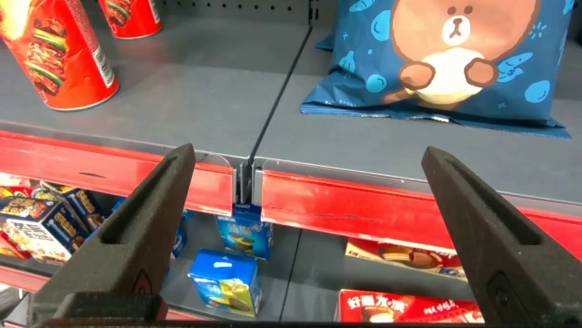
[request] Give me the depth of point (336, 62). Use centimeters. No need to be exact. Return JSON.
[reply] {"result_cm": 24}
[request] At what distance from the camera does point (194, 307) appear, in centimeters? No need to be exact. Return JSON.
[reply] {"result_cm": 50}
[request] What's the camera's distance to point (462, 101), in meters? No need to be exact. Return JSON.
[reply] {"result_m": 0.21}
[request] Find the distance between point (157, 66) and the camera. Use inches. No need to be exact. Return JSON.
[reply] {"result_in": 13}
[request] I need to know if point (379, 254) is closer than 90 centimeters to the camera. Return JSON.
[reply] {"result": true}
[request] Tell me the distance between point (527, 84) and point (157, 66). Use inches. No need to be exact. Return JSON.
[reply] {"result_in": 13}
